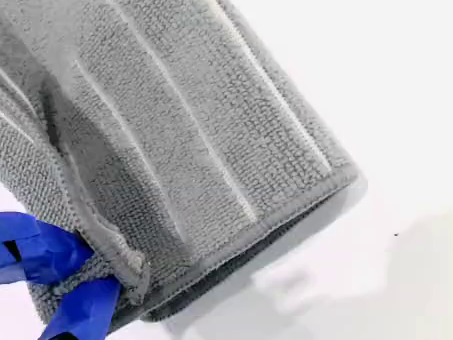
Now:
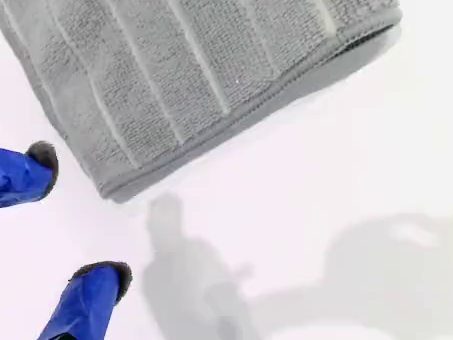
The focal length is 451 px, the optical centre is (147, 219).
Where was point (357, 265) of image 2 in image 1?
out of view
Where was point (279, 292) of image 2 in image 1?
out of view
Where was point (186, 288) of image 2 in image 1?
out of view
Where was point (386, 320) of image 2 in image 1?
out of view
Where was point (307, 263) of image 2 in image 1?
out of view
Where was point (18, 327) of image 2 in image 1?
out of view
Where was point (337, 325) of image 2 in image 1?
out of view
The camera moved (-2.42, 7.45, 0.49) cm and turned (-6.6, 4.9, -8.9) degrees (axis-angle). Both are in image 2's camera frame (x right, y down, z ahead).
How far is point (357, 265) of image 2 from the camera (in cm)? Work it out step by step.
Same point in image 1: out of view, so can't triangulate
Depth ≈ 17.9 cm
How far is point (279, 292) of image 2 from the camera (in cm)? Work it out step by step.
Same point in image 1: out of view, so can't triangulate
Depth ≈ 19.3 cm
